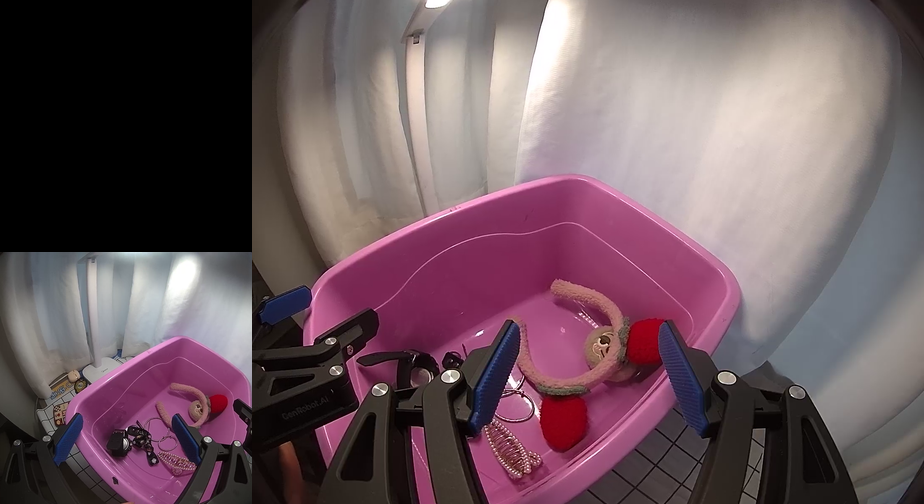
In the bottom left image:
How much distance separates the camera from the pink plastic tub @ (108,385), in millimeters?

around 170 mm

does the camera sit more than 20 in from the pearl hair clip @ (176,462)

no

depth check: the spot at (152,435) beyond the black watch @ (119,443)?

yes

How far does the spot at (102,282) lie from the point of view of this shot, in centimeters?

around 26.3 cm

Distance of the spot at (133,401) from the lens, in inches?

around 10.6 in

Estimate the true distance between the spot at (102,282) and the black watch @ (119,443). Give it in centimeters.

around 40.3 cm

